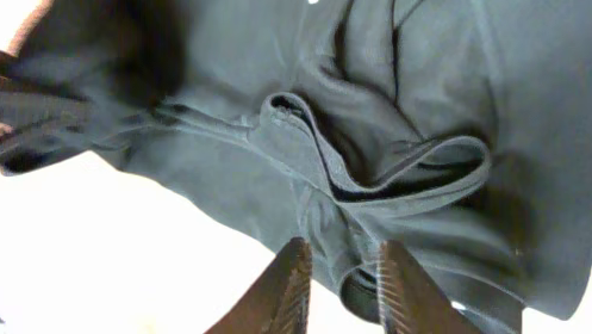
(1) How far does the arm still need to advance before the fingertips are even with the garment near (385, 111)? Round it.
Solution: That'd be 0.13m.
(2) distance left right from fingers to the garment near (385, 111)? Round it.
Solution: 0.02m to the right, approximately.
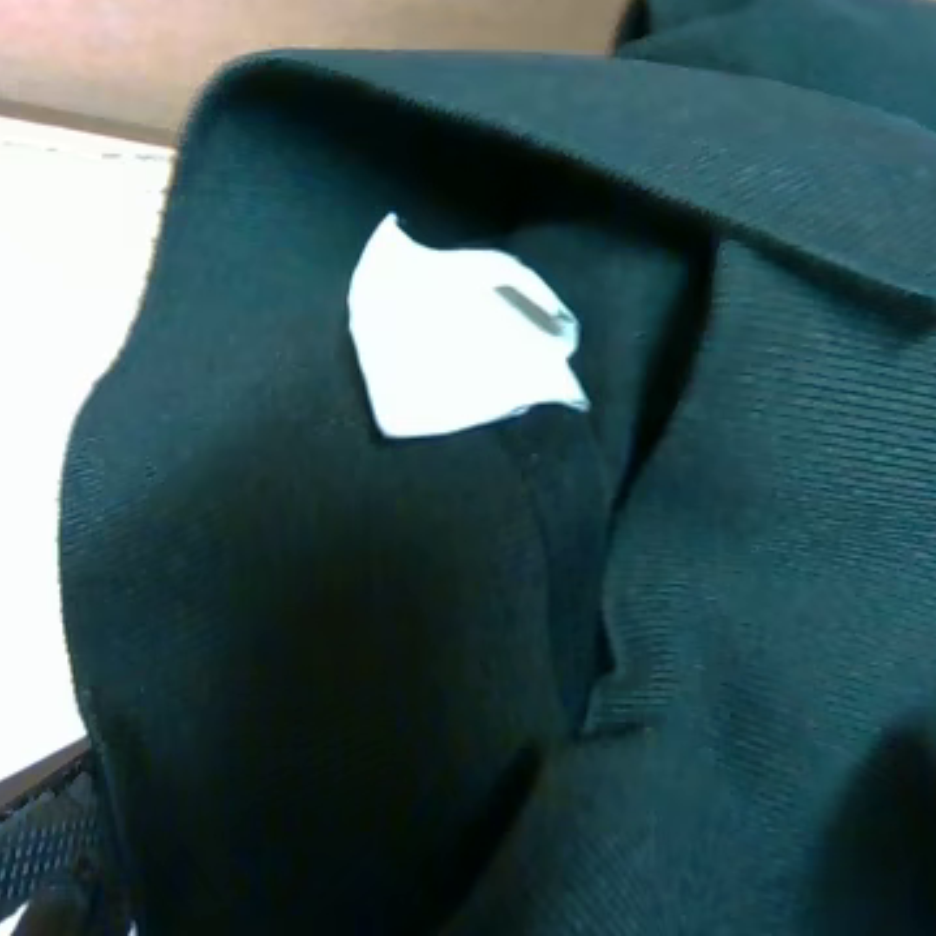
(3) distance left right from fingers to the garment near (879, 436)? Round it.
Solution: 0.04m to the right, approximately.
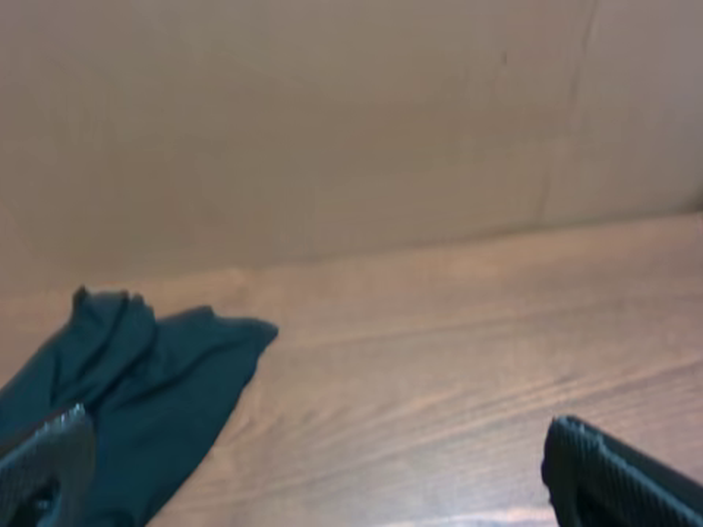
(4) distance left right from fingers to the black fabric near (158, 374)? Round it.
Solution: 0.17m to the left, approximately.
